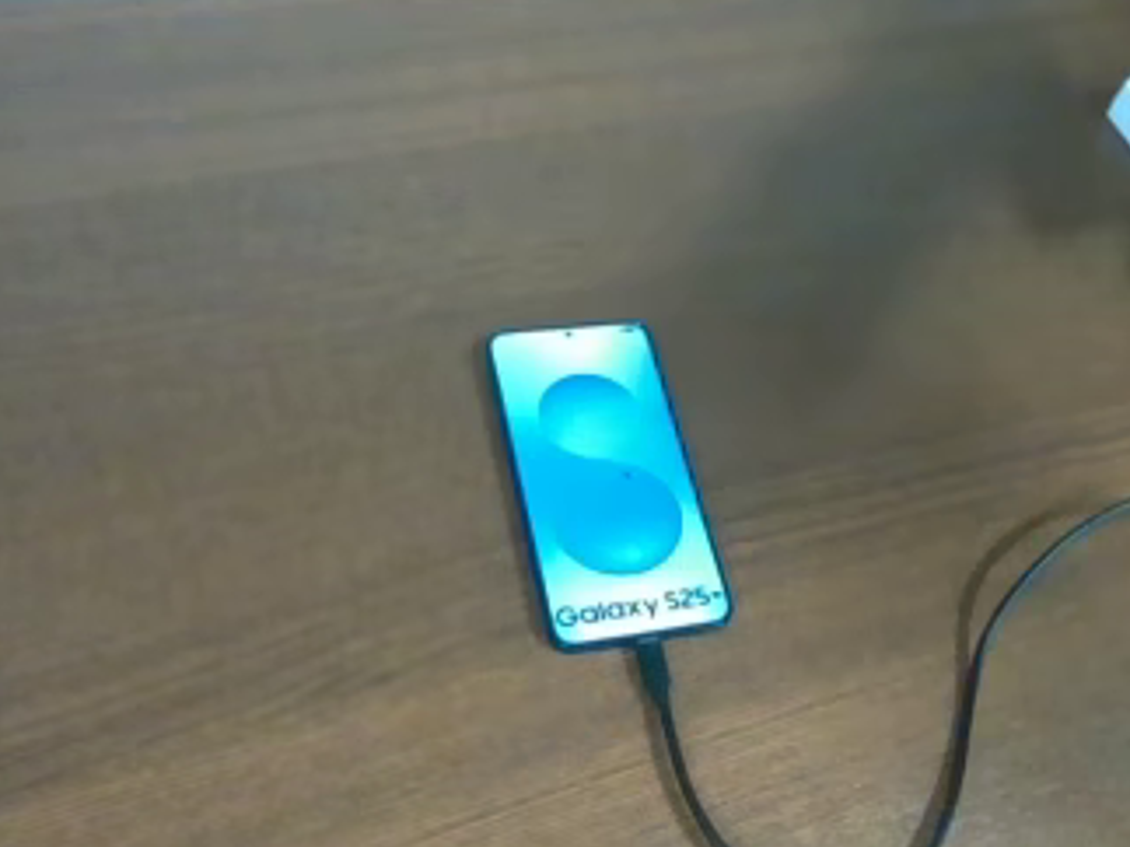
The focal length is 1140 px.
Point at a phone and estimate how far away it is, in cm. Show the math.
Pixel: (631, 572)
Endpoints: (521, 498), (686, 464)
Size in pixels = sqrt((686 - 521)**2 + (498 - 464)**2) = 168 px
True size ~ 7.3 cm
Distance from the camera = focal length * true size / size in pixels = 1140 * 7.3 / 168 = 49.5 cm
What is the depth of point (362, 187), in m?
0.552
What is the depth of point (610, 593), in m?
0.458
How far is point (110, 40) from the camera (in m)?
0.565
